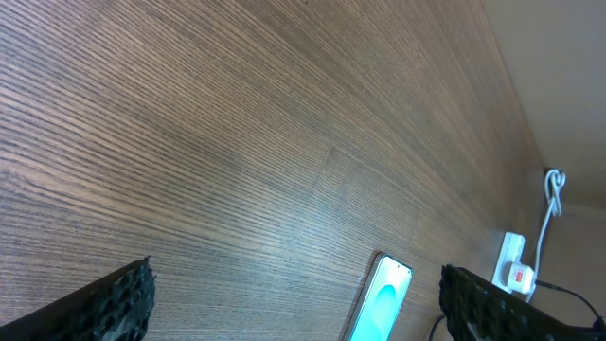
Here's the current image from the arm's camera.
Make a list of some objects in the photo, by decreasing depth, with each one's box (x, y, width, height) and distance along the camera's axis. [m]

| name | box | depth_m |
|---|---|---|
| white cable | [525, 169, 41, 134] | 0.745 |
| white power strip | [491, 232, 35, 62] | 0.580 |
| white plug adapter | [508, 262, 26, 33] | 0.538 |
| smartphone | [343, 253, 70, 88] | 0.305 |

